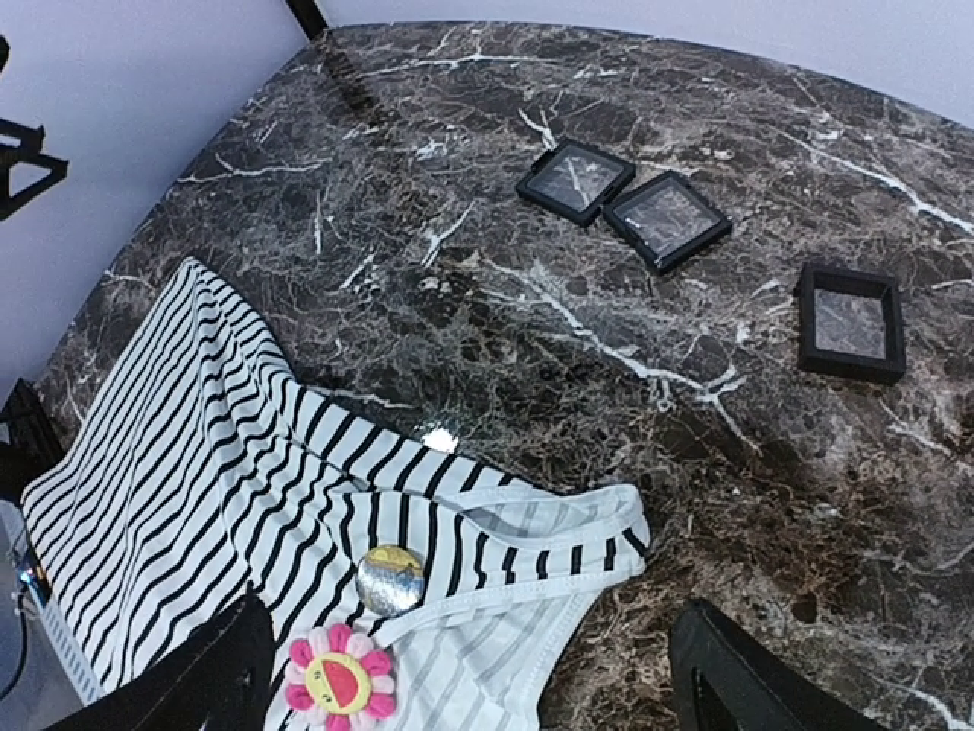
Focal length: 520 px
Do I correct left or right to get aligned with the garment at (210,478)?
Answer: left
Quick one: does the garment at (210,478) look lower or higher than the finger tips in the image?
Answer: higher
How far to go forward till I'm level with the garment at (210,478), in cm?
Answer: approximately 22.4 cm
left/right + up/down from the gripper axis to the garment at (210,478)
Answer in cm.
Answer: 20.2 cm left; 14.5 cm down
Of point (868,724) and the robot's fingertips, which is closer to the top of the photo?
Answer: the robot's fingertips
